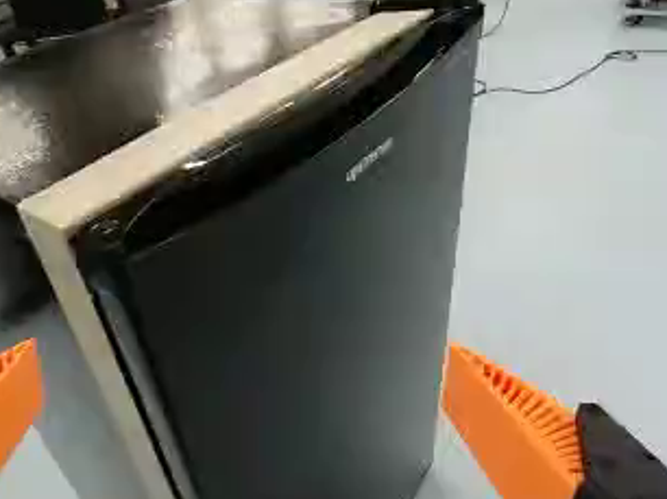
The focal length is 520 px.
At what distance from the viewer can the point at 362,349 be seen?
533 millimetres

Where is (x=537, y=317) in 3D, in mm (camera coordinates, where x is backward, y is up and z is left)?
(-1312, -158, -464)

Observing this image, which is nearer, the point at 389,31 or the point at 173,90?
the point at 173,90

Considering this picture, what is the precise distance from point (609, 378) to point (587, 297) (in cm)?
25.1

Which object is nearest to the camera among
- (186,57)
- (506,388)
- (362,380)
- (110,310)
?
(506,388)

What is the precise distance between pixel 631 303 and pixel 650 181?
62.4cm

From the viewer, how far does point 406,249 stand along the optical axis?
1.805 ft

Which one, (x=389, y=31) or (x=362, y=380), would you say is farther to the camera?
(x=362, y=380)

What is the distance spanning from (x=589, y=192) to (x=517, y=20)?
6.482 ft

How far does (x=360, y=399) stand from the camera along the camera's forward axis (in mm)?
571

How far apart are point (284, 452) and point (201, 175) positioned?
0.274 metres

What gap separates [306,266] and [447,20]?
0.290 m

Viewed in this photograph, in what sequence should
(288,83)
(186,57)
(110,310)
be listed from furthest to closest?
(186,57), (288,83), (110,310)

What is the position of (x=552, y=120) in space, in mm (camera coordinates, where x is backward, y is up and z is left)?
(-2183, 502, -836)

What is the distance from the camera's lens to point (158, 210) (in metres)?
0.264

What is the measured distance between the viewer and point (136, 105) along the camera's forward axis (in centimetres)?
37.5

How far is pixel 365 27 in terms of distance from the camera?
0.494 m

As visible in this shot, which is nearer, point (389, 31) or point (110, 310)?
point (110, 310)

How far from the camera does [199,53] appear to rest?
0.468 meters

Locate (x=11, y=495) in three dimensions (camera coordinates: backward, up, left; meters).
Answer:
(-0.916, -0.476, 0.613)

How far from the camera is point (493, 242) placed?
5.092ft

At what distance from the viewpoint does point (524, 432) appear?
14.5 centimetres

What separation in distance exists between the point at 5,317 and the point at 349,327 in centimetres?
30.7
